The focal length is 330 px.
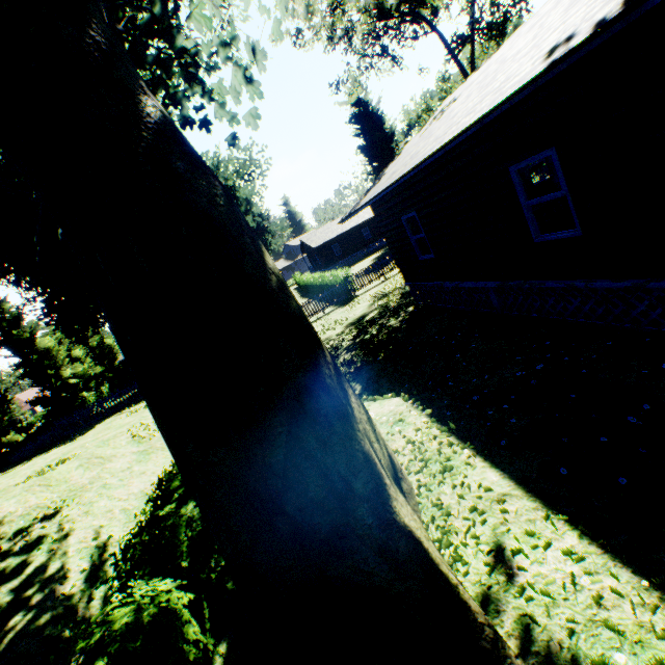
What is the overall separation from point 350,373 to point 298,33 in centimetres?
2401

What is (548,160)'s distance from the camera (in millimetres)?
14398

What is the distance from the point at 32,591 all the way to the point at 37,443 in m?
23.1

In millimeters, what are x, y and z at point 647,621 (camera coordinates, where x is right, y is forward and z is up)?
(2291, 2416, -2103)

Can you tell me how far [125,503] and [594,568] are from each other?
9.60m

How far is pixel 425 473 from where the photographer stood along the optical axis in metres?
4.72

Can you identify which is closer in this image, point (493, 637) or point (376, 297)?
point (493, 637)

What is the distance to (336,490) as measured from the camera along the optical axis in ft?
8.60

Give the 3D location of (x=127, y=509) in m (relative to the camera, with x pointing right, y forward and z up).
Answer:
(-5.07, 8.22, -4.38)

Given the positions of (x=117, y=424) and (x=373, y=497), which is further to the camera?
(x=117, y=424)

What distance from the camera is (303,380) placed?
2.74 m

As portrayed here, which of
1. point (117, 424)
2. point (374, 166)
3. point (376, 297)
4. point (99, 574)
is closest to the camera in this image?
point (99, 574)

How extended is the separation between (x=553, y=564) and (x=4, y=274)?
3936 cm

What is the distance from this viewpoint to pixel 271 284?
2.93 metres

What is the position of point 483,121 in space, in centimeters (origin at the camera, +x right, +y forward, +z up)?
(228, 500, 318)

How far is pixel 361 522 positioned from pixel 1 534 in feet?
34.0

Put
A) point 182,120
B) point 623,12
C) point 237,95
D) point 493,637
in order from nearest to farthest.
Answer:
point 493,637 → point 623,12 → point 182,120 → point 237,95

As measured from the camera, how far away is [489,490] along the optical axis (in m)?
3.98

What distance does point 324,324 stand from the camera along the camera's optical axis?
19.5 meters

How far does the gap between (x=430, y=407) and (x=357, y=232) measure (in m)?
44.9

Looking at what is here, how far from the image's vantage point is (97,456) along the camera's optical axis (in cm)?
1033

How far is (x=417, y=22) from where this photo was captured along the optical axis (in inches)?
940

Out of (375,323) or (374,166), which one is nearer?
(375,323)
